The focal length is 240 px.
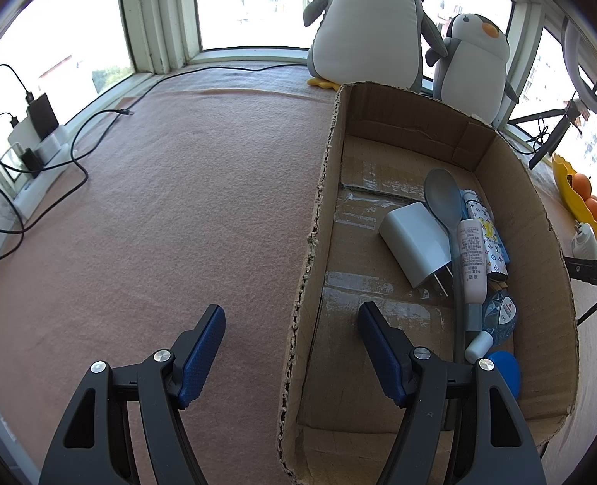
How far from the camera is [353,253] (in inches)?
5.77

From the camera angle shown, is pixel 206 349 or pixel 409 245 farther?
pixel 409 245

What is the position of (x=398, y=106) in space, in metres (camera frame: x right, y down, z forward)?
(0.094, -0.127, 0.183)

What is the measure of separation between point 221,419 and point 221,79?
17.51 inches

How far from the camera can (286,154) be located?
201 mm

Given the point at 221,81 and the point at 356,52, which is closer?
the point at 356,52

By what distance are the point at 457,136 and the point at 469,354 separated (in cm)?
20.0

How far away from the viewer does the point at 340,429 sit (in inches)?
3.59

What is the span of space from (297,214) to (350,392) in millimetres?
118

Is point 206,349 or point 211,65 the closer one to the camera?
point 206,349

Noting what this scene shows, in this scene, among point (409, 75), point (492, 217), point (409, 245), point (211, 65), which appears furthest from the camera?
point (211, 65)

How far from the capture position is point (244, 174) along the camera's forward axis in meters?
0.186

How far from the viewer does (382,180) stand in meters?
0.181

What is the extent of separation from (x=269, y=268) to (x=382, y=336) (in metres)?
0.079

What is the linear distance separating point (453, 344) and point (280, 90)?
1.155ft

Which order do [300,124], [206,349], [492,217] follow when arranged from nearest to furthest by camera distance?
[206,349]
[492,217]
[300,124]

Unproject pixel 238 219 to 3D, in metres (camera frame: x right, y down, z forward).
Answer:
(-0.041, -0.016, 0.162)

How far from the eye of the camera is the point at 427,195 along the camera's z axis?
13.2cm

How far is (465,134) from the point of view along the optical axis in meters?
0.177

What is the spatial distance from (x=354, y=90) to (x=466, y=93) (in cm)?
24.2

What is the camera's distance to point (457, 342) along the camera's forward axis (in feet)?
0.349

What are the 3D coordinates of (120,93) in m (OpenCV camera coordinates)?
(-0.347, -0.298, 0.301)

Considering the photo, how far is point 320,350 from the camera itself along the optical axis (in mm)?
114
